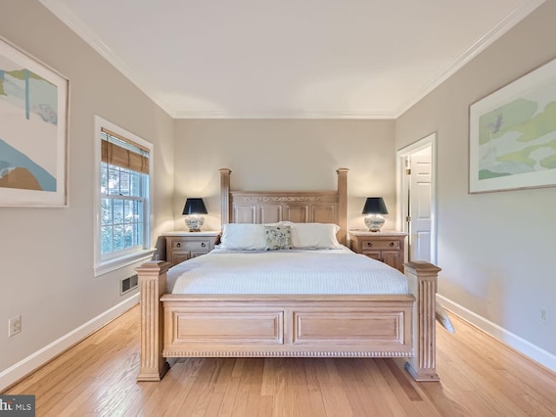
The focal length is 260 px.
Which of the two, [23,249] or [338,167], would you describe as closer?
[23,249]

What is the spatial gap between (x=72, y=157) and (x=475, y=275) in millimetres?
3863

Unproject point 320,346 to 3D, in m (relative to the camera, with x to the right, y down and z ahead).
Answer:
(0.29, 0.94, 1.79)

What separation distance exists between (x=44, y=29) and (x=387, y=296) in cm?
316

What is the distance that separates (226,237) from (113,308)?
1390 millimetres

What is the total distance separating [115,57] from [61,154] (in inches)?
48.8

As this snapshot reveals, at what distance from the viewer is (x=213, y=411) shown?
1495mm

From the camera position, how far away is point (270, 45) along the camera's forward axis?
2480 mm

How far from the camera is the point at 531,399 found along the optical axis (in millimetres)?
1566

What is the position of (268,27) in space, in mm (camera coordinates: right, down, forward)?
(-77, -1542, 2244)

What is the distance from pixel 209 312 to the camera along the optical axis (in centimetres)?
182

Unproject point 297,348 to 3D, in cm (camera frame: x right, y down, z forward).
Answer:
(13, 97, 180)

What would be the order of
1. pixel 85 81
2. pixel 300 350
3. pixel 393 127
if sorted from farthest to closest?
1. pixel 393 127
2. pixel 85 81
3. pixel 300 350

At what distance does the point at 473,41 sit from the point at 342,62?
1188 millimetres

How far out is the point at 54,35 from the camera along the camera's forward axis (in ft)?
6.78

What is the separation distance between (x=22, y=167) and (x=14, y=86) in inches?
20.6

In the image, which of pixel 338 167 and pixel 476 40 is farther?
pixel 338 167

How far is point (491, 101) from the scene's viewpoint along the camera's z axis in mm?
2312

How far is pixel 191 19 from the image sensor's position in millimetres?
2148

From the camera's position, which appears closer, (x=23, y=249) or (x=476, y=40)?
(x=23, y=249)

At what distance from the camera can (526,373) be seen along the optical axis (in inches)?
71.6

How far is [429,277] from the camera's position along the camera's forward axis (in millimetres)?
1752

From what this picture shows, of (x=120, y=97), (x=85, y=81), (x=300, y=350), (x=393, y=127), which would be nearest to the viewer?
(x=300, y=350)
